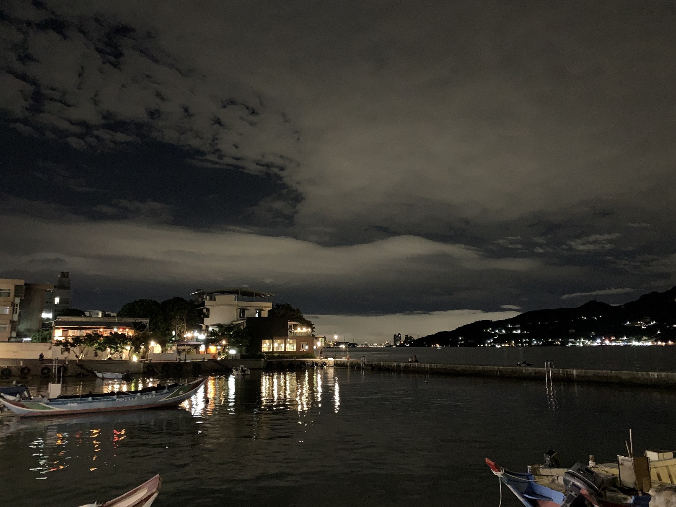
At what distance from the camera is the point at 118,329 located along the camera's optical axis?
242 ft

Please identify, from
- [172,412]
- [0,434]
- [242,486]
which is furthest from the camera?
[172,412]

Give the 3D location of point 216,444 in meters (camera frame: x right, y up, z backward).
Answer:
(-6.28, -9.89, -23.28)

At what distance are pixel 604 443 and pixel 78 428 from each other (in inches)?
1218

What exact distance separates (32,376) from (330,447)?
5893 centimetres

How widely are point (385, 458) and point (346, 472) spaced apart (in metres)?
2.63

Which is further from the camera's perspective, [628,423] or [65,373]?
[65,373]

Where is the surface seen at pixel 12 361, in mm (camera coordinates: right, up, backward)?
(-45809, -15240, -63375)

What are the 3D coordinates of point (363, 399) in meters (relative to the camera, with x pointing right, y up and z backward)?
(2.35, -13.61, -42.09)

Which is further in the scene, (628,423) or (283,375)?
(283,375)

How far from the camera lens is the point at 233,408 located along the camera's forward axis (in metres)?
36.0

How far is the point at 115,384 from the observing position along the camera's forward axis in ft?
184

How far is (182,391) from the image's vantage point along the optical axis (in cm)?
3619

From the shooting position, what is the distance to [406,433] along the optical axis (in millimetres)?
25891

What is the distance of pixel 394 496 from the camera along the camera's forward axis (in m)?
15.5

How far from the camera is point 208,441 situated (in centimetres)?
2409

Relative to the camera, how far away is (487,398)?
4138 cm

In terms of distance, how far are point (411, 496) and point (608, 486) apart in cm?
629

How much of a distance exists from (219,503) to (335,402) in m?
25.3

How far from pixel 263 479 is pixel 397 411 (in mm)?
18468

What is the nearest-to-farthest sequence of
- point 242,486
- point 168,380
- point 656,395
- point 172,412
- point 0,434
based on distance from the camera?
point 242,486
point 0,434
point 172,412
point 656,395
point 168,380

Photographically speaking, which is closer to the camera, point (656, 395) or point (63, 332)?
point (656, 395)

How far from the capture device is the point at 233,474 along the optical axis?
18.1 meters
